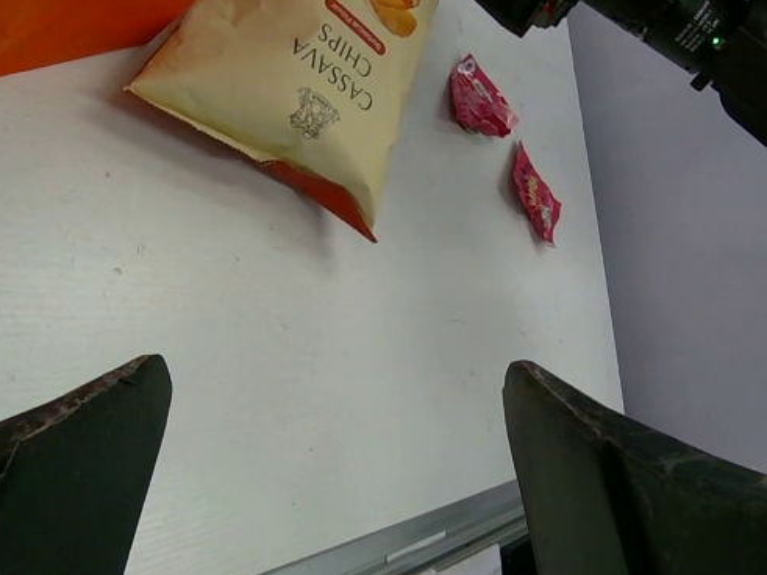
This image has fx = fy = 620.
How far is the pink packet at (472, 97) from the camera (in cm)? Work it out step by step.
Real size ≈ 8.1 cm
Opposite edges: (453, 73), (502, 137)
Size in pixels = sqrt((502 - 453)^2 + (137 - 73)^2) = 81 px
Distance = focal length * real size / size in pixels = 620 * 8.1 / 81 = 62.0 cm
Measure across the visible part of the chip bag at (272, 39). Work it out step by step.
Real size ≈ 15.0 cm
Opposite edges: (187, 15), (412, 79)
Size in pixels = sqrt((412 - 187)^2 + (79 - 15)^2) = 234 px
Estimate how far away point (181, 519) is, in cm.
35.1
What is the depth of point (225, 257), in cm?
39.7
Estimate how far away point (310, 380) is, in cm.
43.2
